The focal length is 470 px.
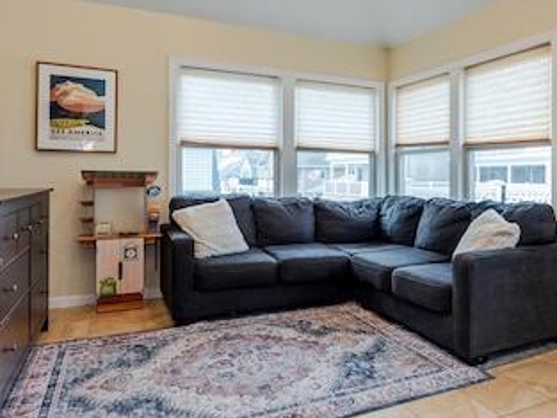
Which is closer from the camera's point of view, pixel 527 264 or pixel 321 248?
pixel 527 264

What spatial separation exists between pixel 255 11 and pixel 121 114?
1.47m

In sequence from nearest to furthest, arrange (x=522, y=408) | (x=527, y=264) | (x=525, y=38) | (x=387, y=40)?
(x=522, y=408), (x=527, y=264), (x=525, y=38), (x=387, y=40)

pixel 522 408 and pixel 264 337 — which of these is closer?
pixel 522 408

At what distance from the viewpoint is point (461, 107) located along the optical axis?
12.7 feet

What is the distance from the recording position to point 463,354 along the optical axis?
2542 mm

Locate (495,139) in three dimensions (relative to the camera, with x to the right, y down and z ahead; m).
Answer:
(1.77, -0.56, 3.55)

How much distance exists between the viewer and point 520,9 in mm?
3134

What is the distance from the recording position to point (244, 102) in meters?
4.49

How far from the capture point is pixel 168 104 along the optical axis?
13.8 feet

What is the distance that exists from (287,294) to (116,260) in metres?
1.33

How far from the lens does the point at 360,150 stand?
16.0ft

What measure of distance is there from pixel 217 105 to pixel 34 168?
59.9 inches

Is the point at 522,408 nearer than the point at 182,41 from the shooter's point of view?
Yes

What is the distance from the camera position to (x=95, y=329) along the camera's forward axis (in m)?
3.48

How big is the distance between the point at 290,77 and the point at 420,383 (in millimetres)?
3147

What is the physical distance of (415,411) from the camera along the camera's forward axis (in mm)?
2092

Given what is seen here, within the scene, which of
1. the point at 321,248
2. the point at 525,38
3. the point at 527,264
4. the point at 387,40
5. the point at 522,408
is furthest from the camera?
the point at 387,40

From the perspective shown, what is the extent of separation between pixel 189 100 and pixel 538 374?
3468mm

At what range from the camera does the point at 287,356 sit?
2.80 meters

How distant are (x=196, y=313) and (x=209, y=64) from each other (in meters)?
2.20

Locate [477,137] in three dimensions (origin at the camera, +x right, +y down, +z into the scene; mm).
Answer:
(1708, -608, 3751)

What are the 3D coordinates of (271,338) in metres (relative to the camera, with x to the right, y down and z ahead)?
(-0.02, 0.83, 3.09)
